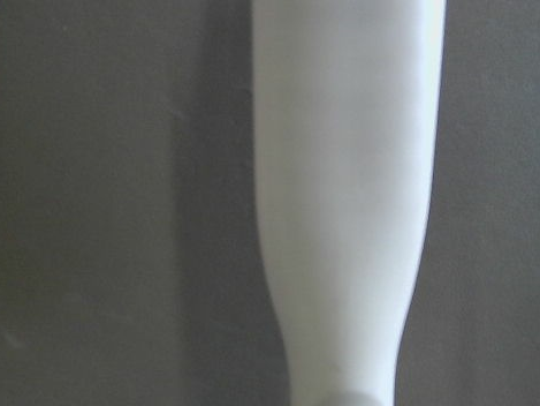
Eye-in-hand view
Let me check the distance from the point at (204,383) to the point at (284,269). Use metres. 0.11 m.
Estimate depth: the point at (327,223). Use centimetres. 12 cm.
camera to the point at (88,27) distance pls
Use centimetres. 21 cm.
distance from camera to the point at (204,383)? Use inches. 8 in.
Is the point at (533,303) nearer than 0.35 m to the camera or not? Yes.
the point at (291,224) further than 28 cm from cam No.
